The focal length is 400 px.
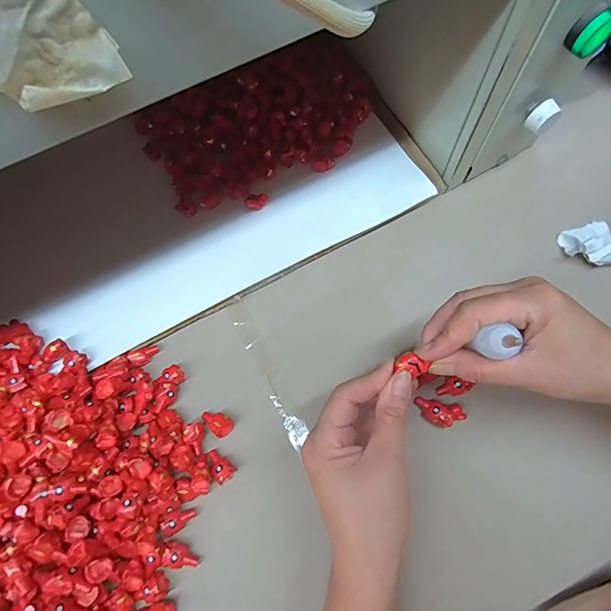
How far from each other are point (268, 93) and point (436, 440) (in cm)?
35.2

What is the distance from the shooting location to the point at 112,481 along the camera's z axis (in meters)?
0.296

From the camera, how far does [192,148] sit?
39.7 cm

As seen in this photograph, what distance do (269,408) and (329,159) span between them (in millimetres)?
237

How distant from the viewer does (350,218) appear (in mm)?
370

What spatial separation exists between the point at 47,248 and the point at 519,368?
1.848 feet

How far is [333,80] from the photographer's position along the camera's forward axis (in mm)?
416

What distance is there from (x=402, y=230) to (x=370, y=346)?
11.8 centimetres

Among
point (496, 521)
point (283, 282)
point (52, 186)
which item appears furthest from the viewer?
point (52, 186)

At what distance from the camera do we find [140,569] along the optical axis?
11.39 inches

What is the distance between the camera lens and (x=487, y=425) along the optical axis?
0.319 meters

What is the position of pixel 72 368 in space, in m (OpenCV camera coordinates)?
(-0.189, 0.051, 0.327)

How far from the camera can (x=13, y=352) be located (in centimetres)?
32.8

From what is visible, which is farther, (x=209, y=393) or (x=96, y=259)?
(x=96, y=259)

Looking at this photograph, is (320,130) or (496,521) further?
(320,130)

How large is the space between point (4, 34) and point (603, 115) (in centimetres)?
49.8

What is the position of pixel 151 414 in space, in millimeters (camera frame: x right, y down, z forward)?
(-125, 89, 327)

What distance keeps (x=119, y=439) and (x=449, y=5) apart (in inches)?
16.84

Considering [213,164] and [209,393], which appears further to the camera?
[213,164]

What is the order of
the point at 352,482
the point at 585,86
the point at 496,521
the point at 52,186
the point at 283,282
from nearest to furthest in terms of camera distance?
1. the point at 352,482
2. the point at 496,521
3. the point at 283,282
4. the point at 585,86
5. the point at 52,186

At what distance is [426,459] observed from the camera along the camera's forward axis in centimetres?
31.9

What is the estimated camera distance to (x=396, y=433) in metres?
0.252

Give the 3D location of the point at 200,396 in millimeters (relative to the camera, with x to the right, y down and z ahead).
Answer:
(-89, 77, 342)
